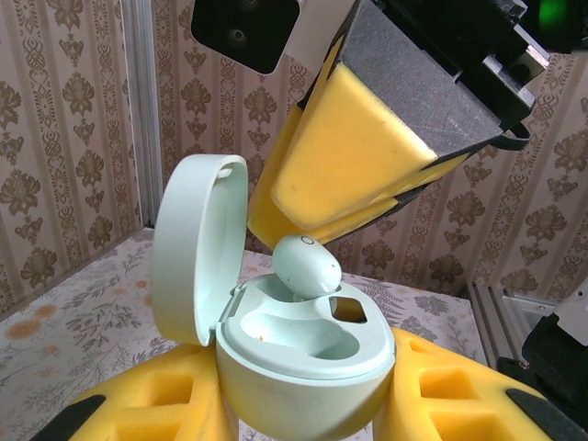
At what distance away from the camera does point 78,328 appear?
520 millimetres

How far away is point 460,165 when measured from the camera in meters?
0.644

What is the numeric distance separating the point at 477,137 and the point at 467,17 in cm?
4.2

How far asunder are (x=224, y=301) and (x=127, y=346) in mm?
490

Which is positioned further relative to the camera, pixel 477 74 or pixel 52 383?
pixel 52 383

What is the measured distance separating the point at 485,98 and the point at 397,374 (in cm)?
9.7

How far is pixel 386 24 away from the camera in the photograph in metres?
0.102

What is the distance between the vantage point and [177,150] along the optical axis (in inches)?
31.19

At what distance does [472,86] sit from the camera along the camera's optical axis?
0.118 metres

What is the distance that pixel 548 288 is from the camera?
0.693 meters

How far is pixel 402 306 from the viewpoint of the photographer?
0.642m

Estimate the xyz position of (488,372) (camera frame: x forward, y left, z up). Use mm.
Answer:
(67, -36, -29)

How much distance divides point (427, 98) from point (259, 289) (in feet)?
0.224

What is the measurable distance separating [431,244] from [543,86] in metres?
0.328

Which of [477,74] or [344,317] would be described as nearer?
[344,317]

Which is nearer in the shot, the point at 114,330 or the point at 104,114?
the point at 114,330

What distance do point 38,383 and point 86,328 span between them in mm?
97

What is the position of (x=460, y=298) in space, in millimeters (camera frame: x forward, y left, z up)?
(744, -342, -161)

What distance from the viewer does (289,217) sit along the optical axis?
96mm

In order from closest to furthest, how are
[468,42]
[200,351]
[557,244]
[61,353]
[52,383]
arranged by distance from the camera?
[200,351], [468,42], [52,383], [61,353], [557,244]

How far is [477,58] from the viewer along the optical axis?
11.5 cm

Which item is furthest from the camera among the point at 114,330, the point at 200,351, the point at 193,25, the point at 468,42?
the point at 114,330

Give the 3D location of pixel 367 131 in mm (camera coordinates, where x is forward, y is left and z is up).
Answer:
(87, -17, 22)
